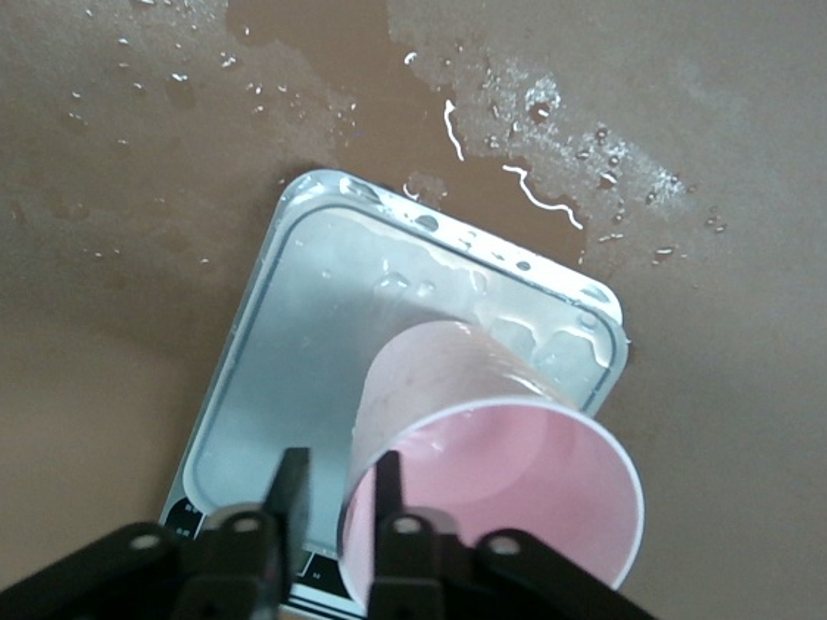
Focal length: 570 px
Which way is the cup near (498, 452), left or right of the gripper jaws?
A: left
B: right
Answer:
B
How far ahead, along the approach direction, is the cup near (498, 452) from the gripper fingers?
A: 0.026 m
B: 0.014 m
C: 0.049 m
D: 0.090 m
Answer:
C
